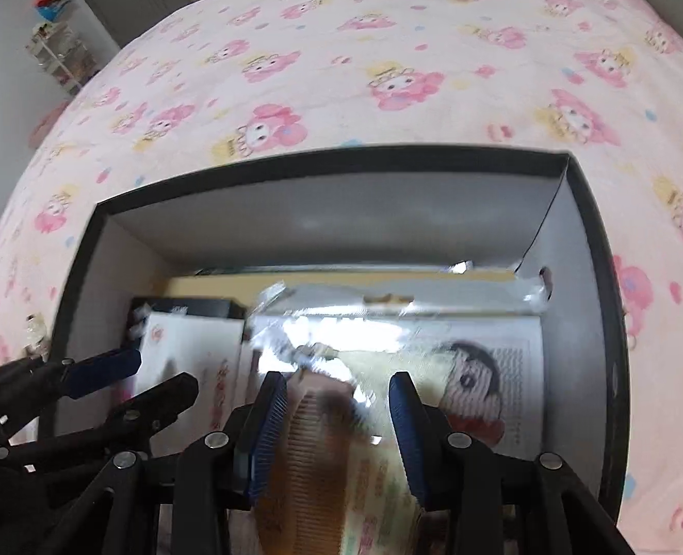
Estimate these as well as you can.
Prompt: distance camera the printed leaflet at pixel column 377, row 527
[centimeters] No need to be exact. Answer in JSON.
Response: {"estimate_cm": 12}

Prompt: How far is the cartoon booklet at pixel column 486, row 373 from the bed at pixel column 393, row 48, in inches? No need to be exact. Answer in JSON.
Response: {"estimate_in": 15}

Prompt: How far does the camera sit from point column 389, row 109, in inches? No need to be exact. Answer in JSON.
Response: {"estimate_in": 11}

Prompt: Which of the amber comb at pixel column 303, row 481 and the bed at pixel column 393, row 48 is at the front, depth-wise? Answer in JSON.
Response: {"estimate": "amber comb"}

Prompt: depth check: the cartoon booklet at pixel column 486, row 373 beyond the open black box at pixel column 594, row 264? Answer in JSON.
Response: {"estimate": true}

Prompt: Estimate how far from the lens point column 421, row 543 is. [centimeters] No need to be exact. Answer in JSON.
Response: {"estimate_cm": 11}

